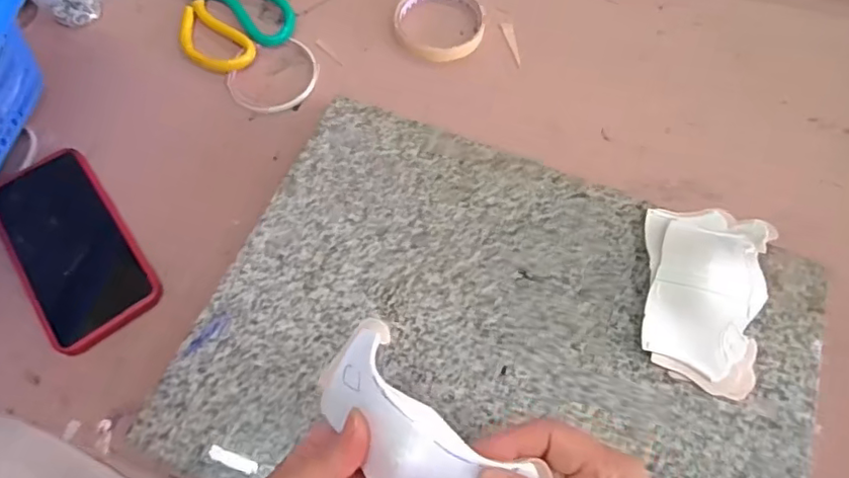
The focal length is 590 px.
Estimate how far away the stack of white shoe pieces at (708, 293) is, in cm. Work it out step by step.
Edge pixels: (712, 210), (714, 396)
Actual size ~ 12.4 cm
Size in pixels = sqrt((714 - 712)**2 + (396 - 210)**2) = 186 px
Distance = focal length * actual size / size in pixels = 590 * 12.4 / 186 = 39.3 cm
